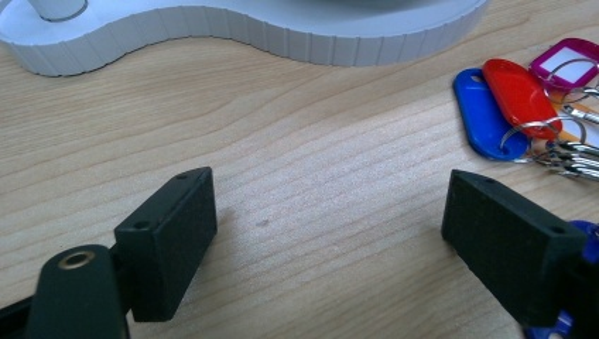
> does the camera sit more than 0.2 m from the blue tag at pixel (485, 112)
No
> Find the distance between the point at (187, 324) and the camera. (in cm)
8.9 cm
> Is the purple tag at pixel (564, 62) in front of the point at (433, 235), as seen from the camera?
No
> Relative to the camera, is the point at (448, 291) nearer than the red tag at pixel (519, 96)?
Yes
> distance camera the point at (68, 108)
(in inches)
5.0 in
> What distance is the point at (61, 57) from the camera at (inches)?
5.0 in
